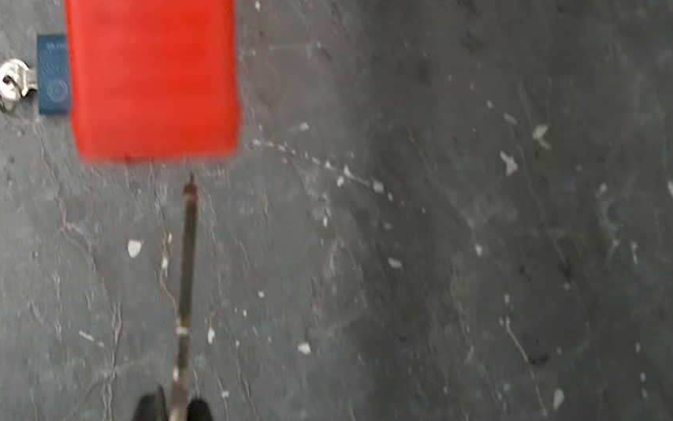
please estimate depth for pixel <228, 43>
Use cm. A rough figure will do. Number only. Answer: 6
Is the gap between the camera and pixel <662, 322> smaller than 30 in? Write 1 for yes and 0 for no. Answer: 1
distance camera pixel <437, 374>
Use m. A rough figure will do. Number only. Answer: 0.31
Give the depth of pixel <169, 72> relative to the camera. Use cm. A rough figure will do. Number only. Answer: 6
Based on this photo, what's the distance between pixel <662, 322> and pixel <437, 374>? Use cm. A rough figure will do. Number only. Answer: 12
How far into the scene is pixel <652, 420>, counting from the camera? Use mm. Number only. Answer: 350
